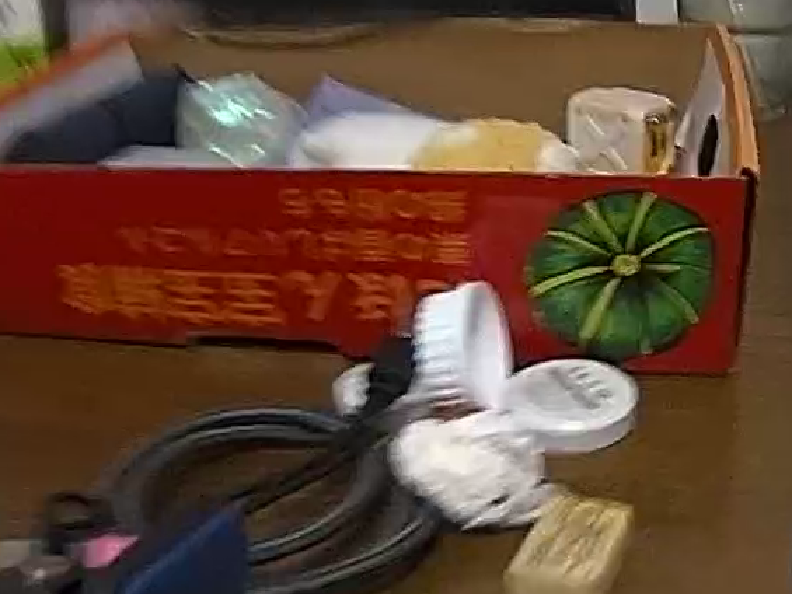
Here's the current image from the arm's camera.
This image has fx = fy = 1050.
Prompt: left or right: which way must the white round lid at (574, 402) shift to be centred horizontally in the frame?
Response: Left.

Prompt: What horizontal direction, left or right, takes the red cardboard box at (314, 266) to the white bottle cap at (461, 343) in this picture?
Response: Right.

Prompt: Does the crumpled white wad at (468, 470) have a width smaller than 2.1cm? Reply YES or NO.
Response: NO.

